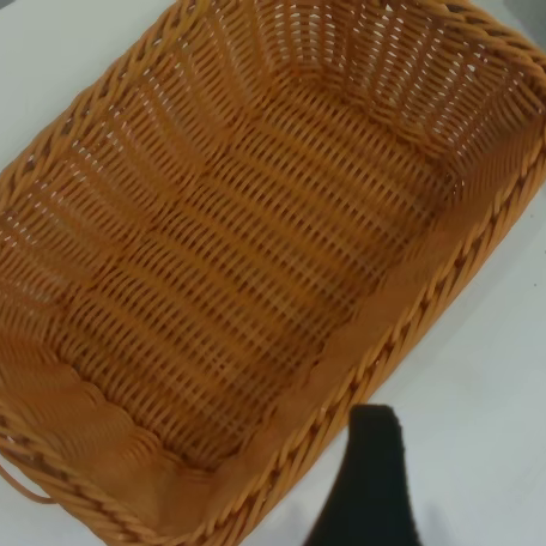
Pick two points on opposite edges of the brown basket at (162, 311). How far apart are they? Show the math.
Actual span ≈ 20.5 cm
Edges: (84, 92), (398, 361)
Span in pixels = √((398 − 84)² + (361 − 92)²) = 413 px
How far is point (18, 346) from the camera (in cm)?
38.9
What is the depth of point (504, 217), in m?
0.346
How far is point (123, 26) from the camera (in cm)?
47.2
